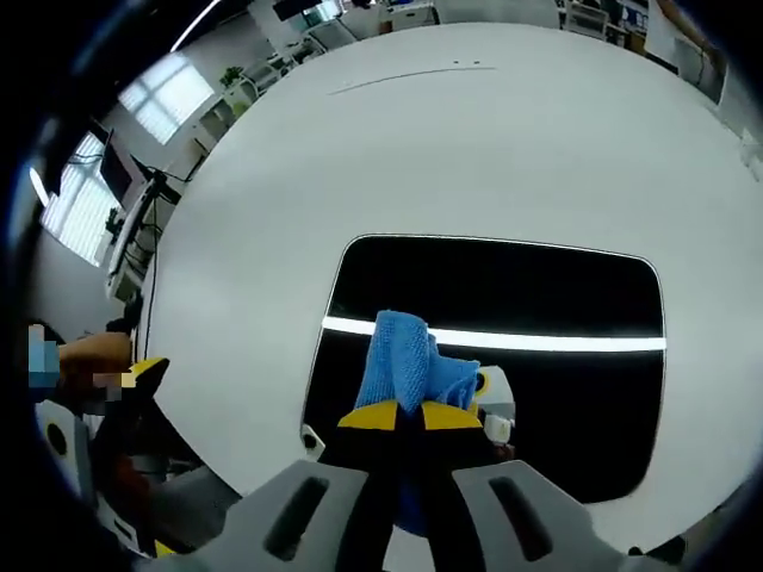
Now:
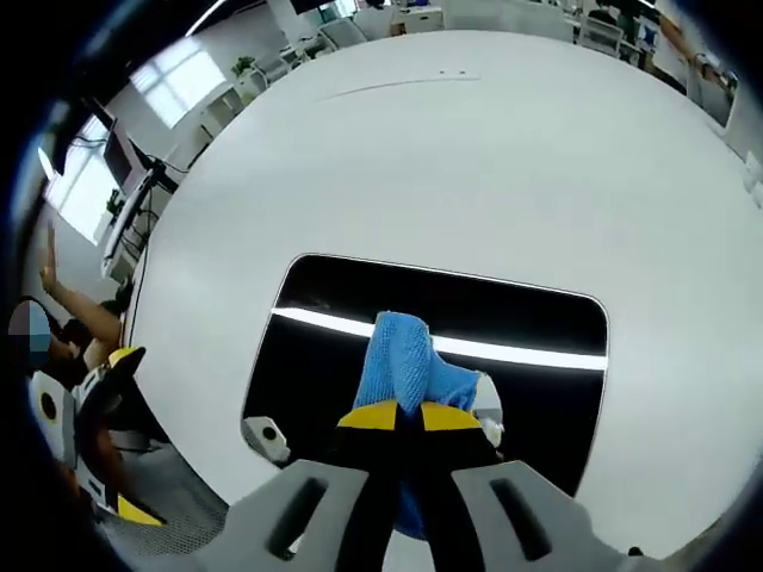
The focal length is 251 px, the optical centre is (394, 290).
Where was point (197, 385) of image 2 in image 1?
[235, 398]
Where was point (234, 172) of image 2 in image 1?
[248, 170]
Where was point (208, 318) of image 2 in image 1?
[242, 322]
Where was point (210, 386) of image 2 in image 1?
[253, 398]
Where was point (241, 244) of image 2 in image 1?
[274, 239]
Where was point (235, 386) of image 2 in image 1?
[288, 394]
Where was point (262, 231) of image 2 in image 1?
[299, 223]
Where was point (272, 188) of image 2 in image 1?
[300, 180]
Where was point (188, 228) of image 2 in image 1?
[203, 232]
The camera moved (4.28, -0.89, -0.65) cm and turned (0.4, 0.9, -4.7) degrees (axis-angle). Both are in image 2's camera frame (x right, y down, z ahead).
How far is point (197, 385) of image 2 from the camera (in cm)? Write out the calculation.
Same point in image 1: (235, 398)
Lens distortion: too large to triangulate
Depth by eye ≈ 16.8 cm
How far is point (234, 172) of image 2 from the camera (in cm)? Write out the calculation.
Same point in image 1: (248, 170)
Lens distortion: too large to triangulate
Depth by eye ≈ 29.1 cm
